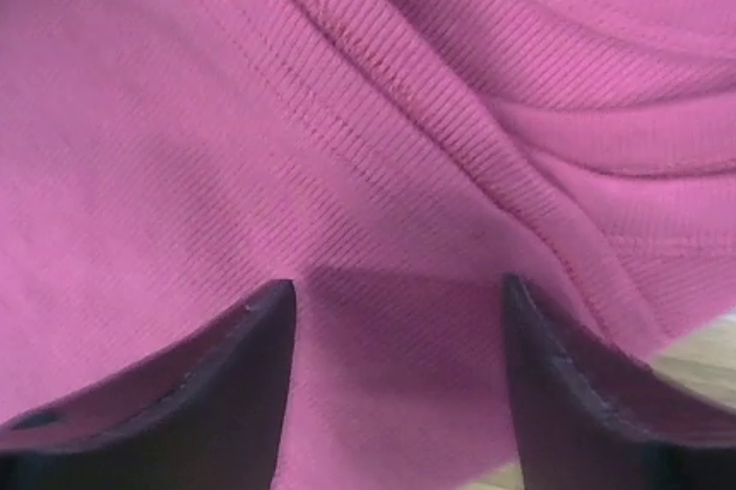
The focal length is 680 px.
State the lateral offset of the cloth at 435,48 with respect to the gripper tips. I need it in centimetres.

About 0.9 cm to the right.

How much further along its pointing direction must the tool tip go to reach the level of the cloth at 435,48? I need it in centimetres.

Approx. 4.1 cm.

